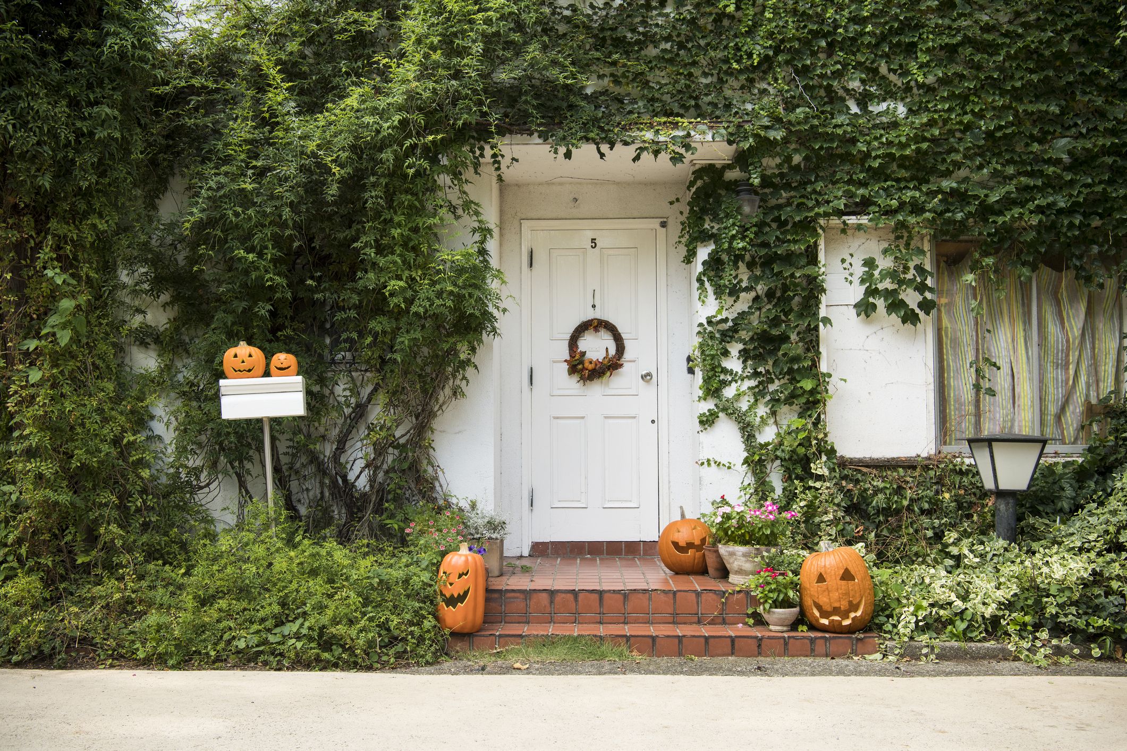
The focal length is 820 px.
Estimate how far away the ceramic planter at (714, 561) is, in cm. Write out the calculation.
Edges: (712, 545), (719, 579)
Real span ≈ 20.1 cm
Span in the image = √((719 - 712)² + (579 - 545)²) = 35 px
Depth = focal length × real span / span in the image = 820 × 20.1 / 35 = 470.9 cm
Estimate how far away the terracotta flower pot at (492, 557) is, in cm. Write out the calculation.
Edges: (494, 538), (492, 577)
Real span ≈ 22.6 cm
Span in the image = √((494 - 492)² + (577 - 538)²) = 39 px
Depth = focal length × real span / span in the image = 820 × 22.6 / 39 = 475.2 cm
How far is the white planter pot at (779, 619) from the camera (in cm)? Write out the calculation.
Edges: (760, 611), (799, 608)
Real span ≈ 20.4 cm
Span in the image = √((799 - 760)² + (611 - 608)²) = 39 px
Depth = focal length × real span / span in the image = 820 × 20.4 / 39 = 428.9 cm
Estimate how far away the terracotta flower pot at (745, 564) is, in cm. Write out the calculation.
Edges: (718, 547), (772, 547)
Real span ≈ 30.2 cm
Span in the image = 772 - 718 = 54 px
Depth = focal length × real span / span in the image = 820 × 30.2 / 54 = 458.6 cm
